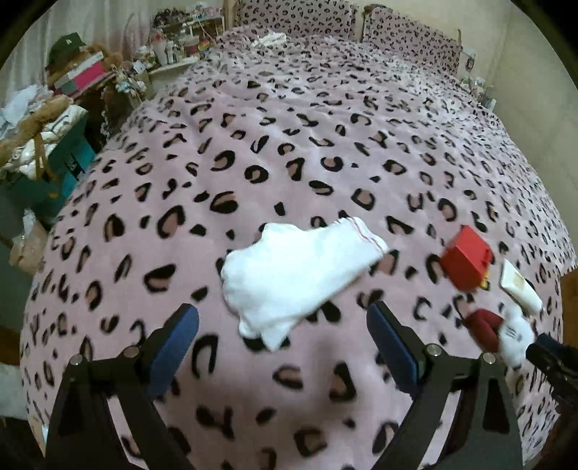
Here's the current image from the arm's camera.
Pixel column 198, row 406 lies at roughly 13.7 centimeters from the camera.
The distance from the camera to pixel column 117, row 129 exceeds that to the pink leopard-print fleece bedspread at column 289, row 144 by 52.4 centimeters.
Given pixel column 314, row 215 and pixel column 380, row 76, the farther one from the lens is pixel column 380, row 76.
Seen from the camera, of pixel column 393, row 211 and pixel column 238, row 422 the further one is pixel column 393, row 211.
